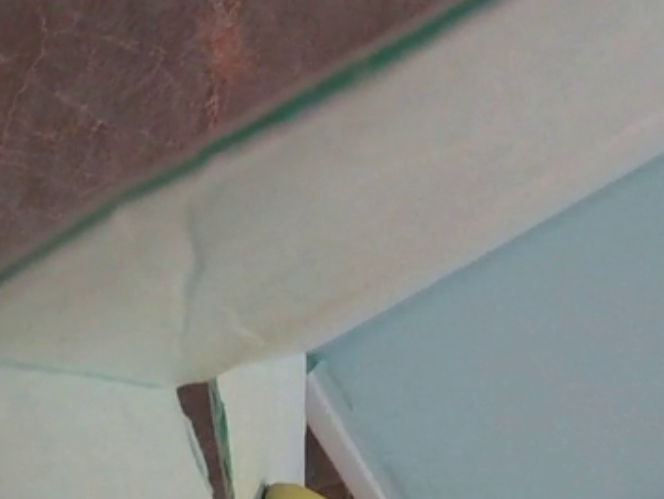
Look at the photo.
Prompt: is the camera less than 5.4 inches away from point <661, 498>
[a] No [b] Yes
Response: [a]

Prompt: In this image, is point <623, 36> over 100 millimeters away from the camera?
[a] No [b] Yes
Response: [a]

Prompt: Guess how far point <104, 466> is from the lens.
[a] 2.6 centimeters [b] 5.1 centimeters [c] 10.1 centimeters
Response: [b]

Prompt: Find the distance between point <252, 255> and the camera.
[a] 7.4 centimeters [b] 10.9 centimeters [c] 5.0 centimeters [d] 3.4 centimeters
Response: [c]

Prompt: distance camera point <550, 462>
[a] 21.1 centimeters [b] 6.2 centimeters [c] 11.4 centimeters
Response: [a]

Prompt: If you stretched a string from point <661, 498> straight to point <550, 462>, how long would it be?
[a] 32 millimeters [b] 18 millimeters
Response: [a]

